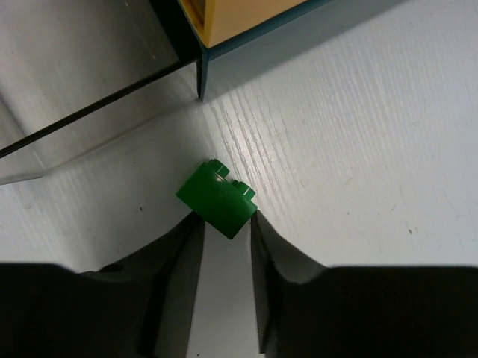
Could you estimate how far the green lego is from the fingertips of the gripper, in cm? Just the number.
1.8
